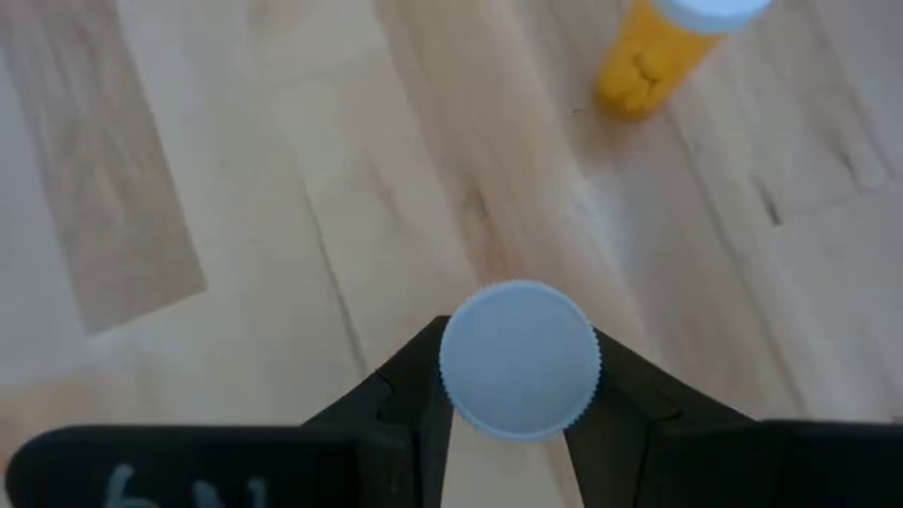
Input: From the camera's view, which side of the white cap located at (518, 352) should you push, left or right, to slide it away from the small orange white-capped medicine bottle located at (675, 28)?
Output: right
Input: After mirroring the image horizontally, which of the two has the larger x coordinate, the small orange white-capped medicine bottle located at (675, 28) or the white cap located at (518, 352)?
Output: the white cap
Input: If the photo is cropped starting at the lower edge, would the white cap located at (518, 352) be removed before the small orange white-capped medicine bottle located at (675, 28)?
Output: yes
